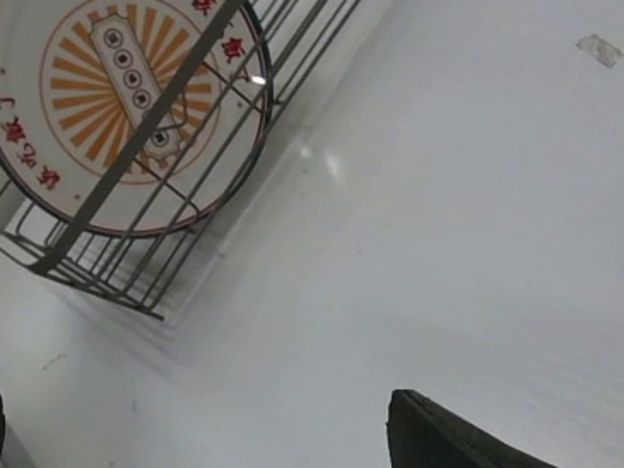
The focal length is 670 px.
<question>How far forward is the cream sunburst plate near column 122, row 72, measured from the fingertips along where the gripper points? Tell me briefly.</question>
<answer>12.8in in the pointing direction.</answer>
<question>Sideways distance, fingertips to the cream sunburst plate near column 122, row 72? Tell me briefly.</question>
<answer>Approximately 2.4in to the left.</answer>
